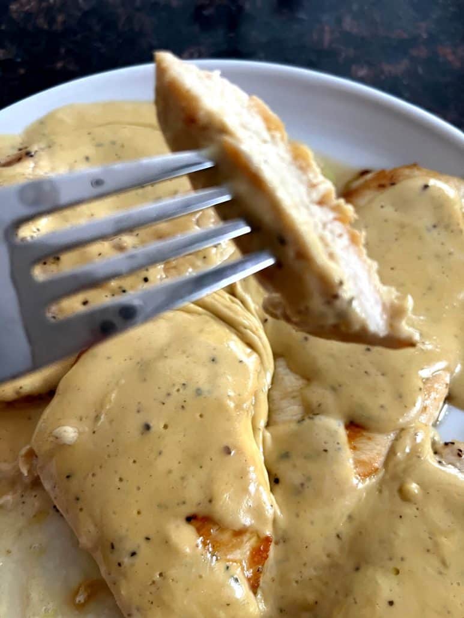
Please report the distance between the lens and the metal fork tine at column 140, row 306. 14.7 cm.
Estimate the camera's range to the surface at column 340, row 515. 18.7 cm.
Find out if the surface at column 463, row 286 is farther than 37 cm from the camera No.
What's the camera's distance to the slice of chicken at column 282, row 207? 16.2 cm.
